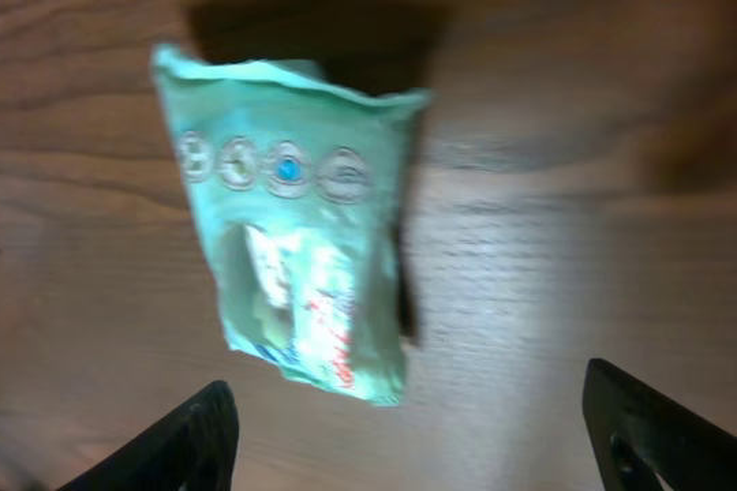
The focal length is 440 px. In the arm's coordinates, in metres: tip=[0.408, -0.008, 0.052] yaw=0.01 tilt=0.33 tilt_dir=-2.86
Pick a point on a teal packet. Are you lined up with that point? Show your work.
Teal packet: at (291, 143)
Going straight down, the gripper lands at: (455, 259)
Error right in the image ≈ -0.036 m
Error up in the image ≈ 0.045 m
Image right, in the arm's axes = (cos(yaw), sin(yaw)) = (cos(0.01), sin(0.01)) = (1.000, 0.010)
Image up, in the arm's axes = (-sin(yaw), cos(yaw)) = (-0.010, 1.000)
Move = error right * image right + error up * image up = -0.036 * (1.000, 0.010) + 0.045 * (-0.010, 1.000) = (-0.036, 0.045) m
Target = tip + move = (0.408, -0.008) + (-0.036, 0.045) = (0.372, 0.037) m
Length of the move = sqrt((-0.036)^2 + 0.045^2) = 0.058 m
Lined up (within 0.02 m)? 0.058 >= 0.02, so no
